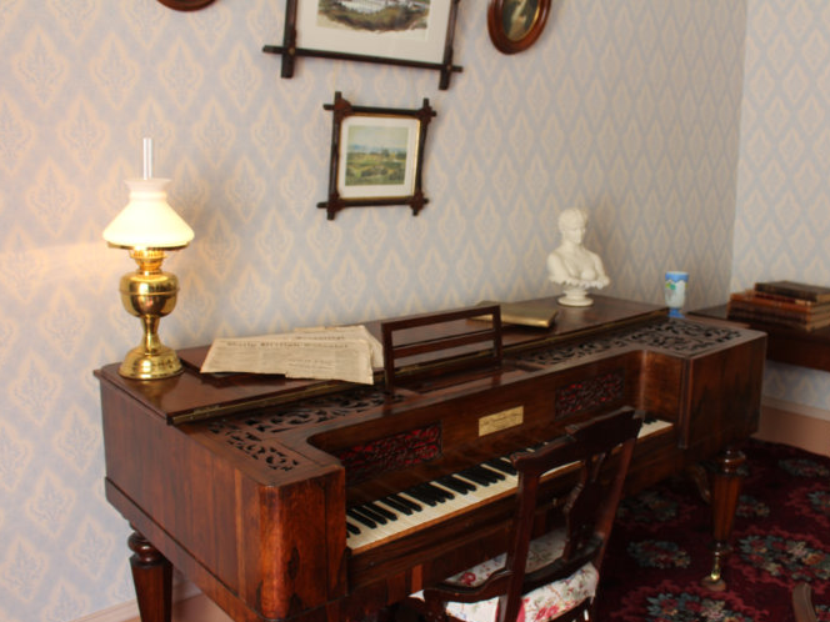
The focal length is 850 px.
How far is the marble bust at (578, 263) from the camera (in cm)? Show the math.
Edge pixels: (559, 214), (591, 304)
Real size ≈ 36.0 cm
Apparent size = √((591 - 559)² + (304 - 214)²) = 96 px
Depth = focal length · real size / apparent size = 850 · 36.0 / 96 = 318.8 cm
